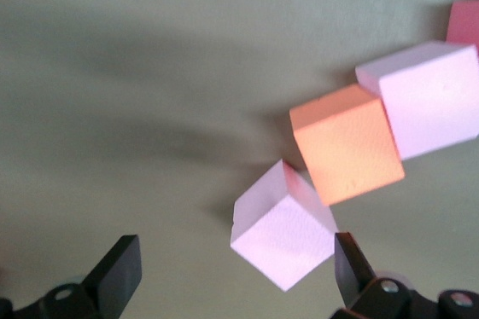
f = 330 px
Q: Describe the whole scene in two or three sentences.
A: Several cubes sit in a diagonal line on a plain greyish surface, running down from the upper right corner. One is orange and the others are pale lilac or pink, with the one in the corner only partly in view. Two dark gripper fingers reach in from the bottom of the photo.
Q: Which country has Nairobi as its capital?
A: Kenya
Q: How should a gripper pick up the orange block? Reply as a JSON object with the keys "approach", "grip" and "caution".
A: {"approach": "come down from above with the jaws lined up with two opposite free sides", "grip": "close gently on the flat faces", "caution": "avoid pushing the neighbouring blocks"}
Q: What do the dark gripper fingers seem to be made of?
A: Black plastic, by the look of it
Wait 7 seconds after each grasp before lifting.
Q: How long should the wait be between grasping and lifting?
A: 7 seconds
Q: State whether the pink cube at pixel column 283, row 235 appears left or right of the gripper.
A: right
Q: How far ahead along the tool axis is the pink cube at pixel column 283, row 235 from the TCP? In mm, please.
A: 68
